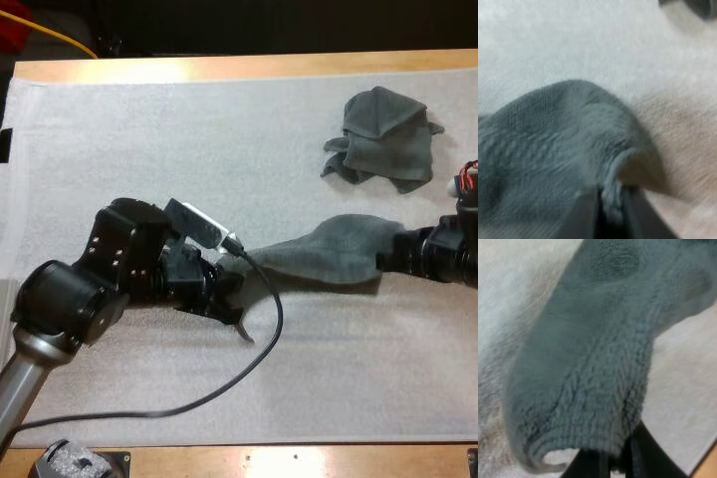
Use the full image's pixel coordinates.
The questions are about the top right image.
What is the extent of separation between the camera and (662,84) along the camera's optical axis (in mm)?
391

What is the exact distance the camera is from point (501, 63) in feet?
1.56

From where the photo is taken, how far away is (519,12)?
480 millimetres

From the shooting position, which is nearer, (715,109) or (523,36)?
(715,109)

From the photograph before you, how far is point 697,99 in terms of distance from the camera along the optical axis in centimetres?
37.5

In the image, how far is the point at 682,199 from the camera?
1.179 feet

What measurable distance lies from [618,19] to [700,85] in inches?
5.12

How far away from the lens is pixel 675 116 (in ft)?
1.24

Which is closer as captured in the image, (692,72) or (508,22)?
(692,72)

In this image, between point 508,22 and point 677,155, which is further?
point 508,22

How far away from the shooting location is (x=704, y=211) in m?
0.35

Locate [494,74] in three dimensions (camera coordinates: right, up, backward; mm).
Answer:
(-140, 61, -475)

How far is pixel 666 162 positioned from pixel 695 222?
0.214 feet

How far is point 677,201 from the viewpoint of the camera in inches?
14.19

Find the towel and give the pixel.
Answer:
(520, 170)

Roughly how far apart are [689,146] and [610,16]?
186 millimetres

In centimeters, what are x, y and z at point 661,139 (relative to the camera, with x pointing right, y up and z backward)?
(7.0, -2.2, -37.9)

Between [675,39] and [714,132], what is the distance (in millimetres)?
115
